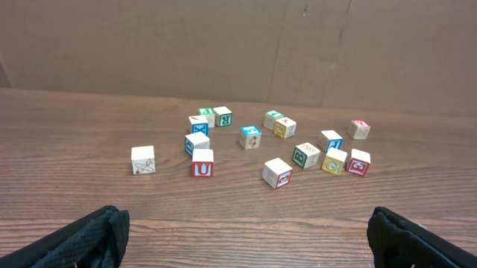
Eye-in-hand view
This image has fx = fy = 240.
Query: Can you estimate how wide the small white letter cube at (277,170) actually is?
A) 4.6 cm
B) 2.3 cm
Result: A)
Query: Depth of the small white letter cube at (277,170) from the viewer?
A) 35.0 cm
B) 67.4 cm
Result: A)
